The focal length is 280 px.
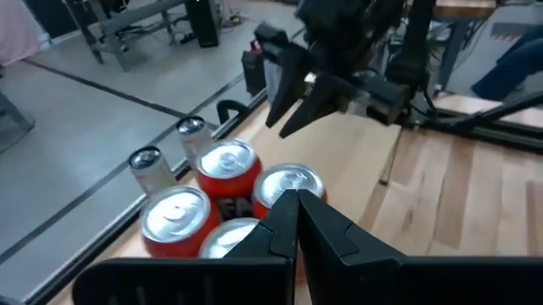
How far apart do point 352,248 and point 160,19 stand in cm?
439.0

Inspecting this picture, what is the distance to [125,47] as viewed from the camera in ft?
11.131

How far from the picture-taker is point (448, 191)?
52.3cm

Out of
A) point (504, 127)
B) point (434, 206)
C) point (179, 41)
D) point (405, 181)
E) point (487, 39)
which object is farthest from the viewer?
point (179, 41)

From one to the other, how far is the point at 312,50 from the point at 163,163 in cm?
31.1

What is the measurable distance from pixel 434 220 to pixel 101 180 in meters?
2.039

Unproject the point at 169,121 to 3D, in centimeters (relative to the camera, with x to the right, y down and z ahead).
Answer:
(-88.3, -28.2, 233.1)

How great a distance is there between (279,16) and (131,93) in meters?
2.392

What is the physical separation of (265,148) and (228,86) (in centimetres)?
233.6

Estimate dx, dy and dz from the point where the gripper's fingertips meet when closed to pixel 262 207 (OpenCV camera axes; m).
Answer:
(-0.018, 0.022, 0.104)

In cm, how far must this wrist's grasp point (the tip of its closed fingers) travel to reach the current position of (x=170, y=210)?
14.4

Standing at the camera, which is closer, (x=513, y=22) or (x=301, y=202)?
(x=301, y=202)

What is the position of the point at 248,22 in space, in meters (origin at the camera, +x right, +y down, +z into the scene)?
(-0.368, -1.941, 4.010)

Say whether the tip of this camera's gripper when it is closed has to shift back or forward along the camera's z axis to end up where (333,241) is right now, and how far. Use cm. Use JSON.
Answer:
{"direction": "back", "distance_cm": 4.5}

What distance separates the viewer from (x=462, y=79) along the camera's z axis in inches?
86.19

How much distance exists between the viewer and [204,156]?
10.34 inches

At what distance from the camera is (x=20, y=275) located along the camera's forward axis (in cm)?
142.3

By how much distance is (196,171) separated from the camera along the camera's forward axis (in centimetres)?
25.4

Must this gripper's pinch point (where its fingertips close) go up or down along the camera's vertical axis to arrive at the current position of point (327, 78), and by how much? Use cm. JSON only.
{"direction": "up", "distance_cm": 9.3}

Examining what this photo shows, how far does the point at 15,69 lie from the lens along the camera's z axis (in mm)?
3562

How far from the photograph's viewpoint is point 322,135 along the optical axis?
459 mm

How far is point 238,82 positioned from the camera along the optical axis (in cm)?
270.1

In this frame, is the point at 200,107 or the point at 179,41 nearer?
the point at 200,107

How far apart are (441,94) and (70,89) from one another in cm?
356.4

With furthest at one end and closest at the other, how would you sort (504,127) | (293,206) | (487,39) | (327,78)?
(487,39) > (504,127) > (327,78) > (293,206)

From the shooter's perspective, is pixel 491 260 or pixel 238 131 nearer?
pixel 491 260

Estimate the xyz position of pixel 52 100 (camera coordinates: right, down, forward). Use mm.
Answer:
(-2314, -570, 2845)
